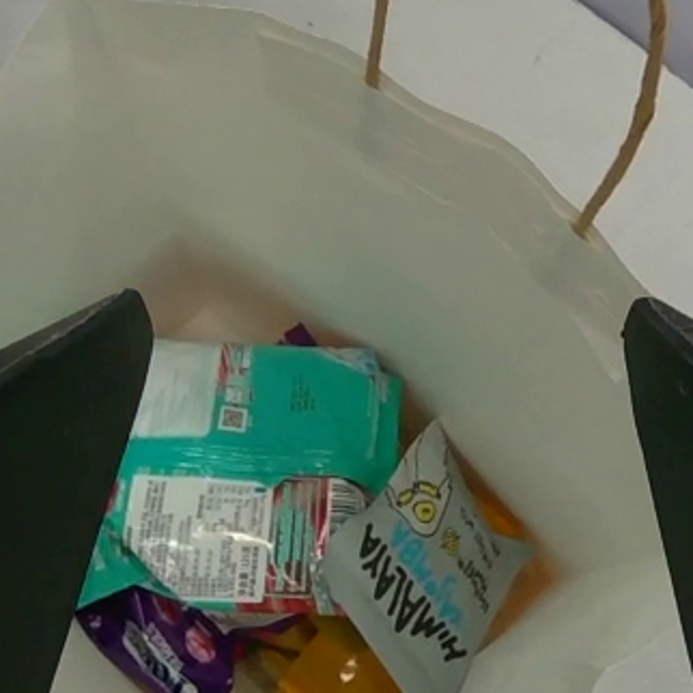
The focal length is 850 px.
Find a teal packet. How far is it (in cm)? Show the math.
Position in the image: (261, 446)
Endpoints: (234, 615), (250, 348)
Span in pixels = sqrt((250 - 234)^2 + (615 - 348)^2) = 267 px
Physical span ≈ 12.0 cm
Depth = focal length * physical span / span in pixels = 850 * 12.0 / 267 = 38.2 cm
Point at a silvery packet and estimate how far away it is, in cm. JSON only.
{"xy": [418, 571], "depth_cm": 36.9}
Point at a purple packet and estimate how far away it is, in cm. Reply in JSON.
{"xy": [166, 646], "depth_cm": 35.6}
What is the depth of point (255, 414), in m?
0.39
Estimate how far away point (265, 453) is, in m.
0.38
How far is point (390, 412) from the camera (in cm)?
41.6
